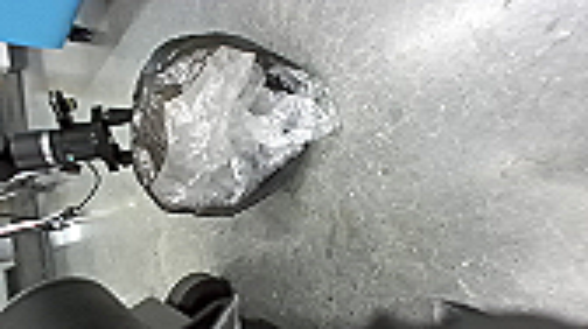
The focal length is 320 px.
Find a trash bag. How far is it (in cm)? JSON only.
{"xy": [232, 110], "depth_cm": 39.9}
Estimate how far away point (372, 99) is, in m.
0.44
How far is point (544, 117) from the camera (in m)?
0.32
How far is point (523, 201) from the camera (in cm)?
33.2
